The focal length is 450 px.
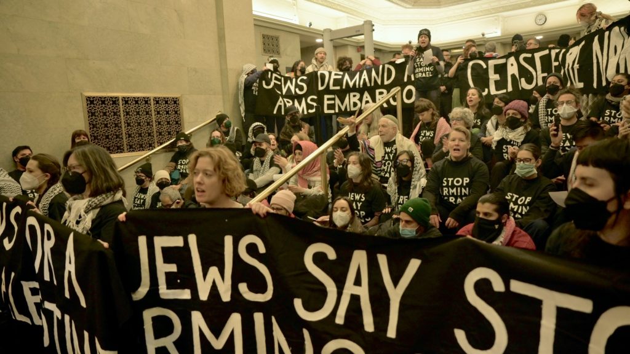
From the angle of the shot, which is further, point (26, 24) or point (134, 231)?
point (26, 24)

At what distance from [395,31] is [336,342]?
57.8 ft

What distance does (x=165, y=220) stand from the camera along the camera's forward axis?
8.64ft

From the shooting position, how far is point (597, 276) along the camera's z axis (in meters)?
1.56

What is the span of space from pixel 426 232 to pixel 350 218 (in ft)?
2.78

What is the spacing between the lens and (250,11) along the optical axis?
33.6 feet

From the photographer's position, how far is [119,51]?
26.6 feet

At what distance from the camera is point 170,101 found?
891 centimetres

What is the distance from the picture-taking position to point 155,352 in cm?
264

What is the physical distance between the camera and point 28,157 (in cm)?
655

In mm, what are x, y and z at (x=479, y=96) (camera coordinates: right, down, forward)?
(2486, -1222, 6742)

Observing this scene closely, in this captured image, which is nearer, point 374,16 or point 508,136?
point 508,136

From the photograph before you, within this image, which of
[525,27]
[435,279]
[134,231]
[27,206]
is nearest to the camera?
[435,279]

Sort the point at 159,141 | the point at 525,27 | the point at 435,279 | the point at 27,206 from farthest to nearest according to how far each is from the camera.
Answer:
the point at 525,27
the point at 159,141
the point at 27,206
the point at 435,279

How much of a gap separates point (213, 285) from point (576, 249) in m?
1.82

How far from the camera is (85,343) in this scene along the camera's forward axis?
2674 mm

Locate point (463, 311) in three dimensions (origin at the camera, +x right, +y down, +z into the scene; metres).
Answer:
(0.62, 0.56, 1.86)

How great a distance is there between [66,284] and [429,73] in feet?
22.2

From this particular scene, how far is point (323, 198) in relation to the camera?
18.2 ft

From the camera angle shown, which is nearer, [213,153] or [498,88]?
[213,153]

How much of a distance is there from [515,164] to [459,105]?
4.12m

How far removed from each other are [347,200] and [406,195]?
0.94 metres

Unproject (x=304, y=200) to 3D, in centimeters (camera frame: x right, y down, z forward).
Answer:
(-13, 29, 552)
